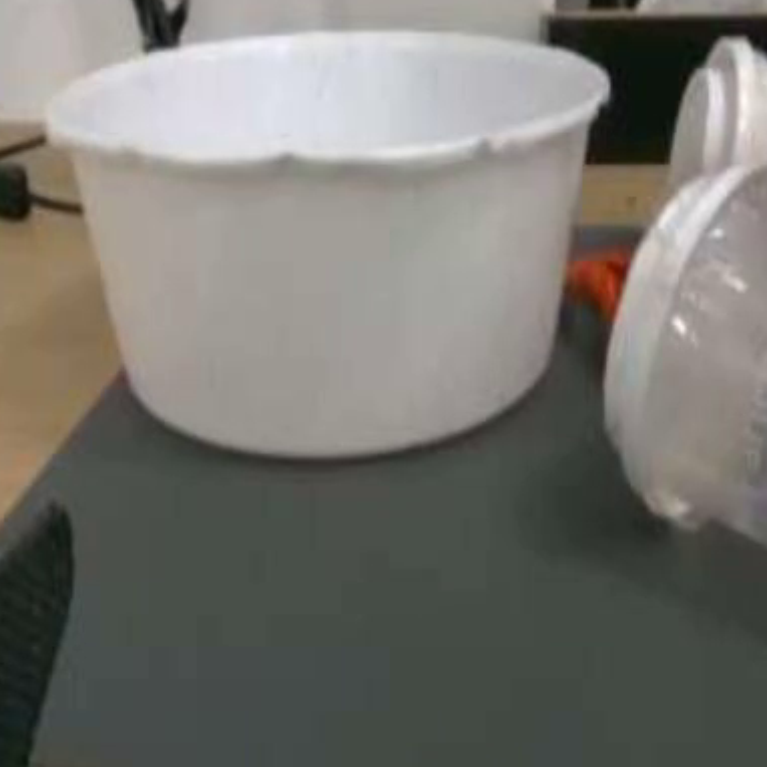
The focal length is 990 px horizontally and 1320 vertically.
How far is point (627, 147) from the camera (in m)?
0.695
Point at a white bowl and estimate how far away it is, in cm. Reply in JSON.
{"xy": [332, 211], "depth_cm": 31.3}
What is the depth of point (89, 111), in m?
0.417
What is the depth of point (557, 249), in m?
0.377
